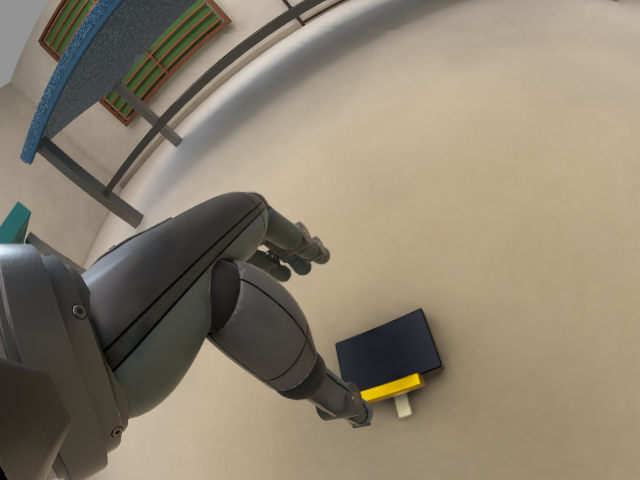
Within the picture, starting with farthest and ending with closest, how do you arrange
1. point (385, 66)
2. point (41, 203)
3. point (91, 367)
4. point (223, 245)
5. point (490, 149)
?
point (41, 203) → point (385, 66) → point (490, 149) → point (223, 245) → point (91, 367)

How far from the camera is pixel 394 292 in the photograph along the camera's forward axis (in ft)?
0.926

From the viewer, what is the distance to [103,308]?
48 millimetres

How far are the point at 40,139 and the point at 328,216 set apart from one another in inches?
50.48

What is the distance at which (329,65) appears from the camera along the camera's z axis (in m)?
0.843

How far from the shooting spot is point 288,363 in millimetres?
94

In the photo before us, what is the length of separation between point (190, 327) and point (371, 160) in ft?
1.327

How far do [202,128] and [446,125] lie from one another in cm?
155.3

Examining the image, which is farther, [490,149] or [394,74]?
[394,74]

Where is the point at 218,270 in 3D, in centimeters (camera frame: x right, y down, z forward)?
(-3.3, 1.0, 8.5)

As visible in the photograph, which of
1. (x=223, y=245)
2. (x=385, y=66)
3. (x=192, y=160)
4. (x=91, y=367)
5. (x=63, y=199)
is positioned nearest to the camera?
(x=91, y=367)

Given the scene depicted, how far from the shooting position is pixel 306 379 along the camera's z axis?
10.4cm

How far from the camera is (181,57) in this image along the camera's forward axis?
7.314 feet

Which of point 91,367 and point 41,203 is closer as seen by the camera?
point 91,367

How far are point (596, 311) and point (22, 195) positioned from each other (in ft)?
12.891

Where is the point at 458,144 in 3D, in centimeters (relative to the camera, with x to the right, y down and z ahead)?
(19.8, -13.6, 33.8)

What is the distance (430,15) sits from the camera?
2.302ft

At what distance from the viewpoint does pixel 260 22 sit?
2187mm

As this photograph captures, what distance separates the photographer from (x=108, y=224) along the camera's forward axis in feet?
7.327

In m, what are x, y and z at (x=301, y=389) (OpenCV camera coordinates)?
(-0.008, 0.063, 0.103)

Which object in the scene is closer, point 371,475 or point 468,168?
point 371,475

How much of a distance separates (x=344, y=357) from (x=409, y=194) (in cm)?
21.9

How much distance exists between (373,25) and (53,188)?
3685 millimetres
